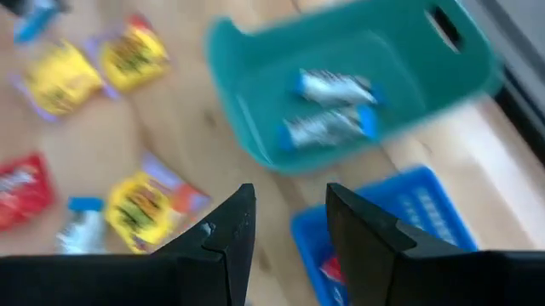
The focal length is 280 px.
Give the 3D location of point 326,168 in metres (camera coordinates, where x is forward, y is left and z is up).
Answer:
(0.263, -0.052, -0.015)

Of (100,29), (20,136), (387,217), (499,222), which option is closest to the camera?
(387,217)

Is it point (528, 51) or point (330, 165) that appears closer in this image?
point (330, 165)

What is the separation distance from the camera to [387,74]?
0.287 metres

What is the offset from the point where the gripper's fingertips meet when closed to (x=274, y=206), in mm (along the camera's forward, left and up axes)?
(145, 8, -31)

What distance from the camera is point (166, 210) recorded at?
243mm

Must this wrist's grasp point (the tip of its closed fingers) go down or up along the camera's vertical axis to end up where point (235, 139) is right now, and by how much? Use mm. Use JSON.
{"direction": "up", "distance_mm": 31}

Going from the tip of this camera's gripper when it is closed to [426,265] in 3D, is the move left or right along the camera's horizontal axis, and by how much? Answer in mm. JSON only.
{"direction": "right", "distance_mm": 18}

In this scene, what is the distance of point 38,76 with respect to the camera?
0.283m

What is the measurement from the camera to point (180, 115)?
0.931 ft

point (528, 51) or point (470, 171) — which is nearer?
point (470, 171)

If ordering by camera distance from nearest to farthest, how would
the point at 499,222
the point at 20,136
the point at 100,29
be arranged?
1. the point at 499,222
2. the point at 20,136
3. the point at 100,29

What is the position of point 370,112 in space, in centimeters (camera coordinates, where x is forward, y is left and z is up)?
(25.8, -9.2, 3.7)

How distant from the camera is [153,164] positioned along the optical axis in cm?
25.2

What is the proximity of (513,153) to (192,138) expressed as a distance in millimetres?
312

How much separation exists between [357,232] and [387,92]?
23.9 centimetres

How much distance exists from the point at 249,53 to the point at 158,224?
6.98 inches

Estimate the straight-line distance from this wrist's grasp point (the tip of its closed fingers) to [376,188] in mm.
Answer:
114

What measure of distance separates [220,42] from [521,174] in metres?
0.299

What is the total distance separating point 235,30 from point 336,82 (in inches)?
4.19

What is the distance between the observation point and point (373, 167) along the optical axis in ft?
0.862

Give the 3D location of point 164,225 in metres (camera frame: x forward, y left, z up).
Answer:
(0.240, 0.093, -0.064)

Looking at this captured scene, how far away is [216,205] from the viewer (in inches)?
10.07

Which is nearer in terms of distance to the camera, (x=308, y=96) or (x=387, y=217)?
(x=387, y=217)

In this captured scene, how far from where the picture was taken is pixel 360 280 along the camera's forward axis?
7.7cm

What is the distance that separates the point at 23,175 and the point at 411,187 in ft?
1.152

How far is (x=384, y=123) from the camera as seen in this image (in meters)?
0.270
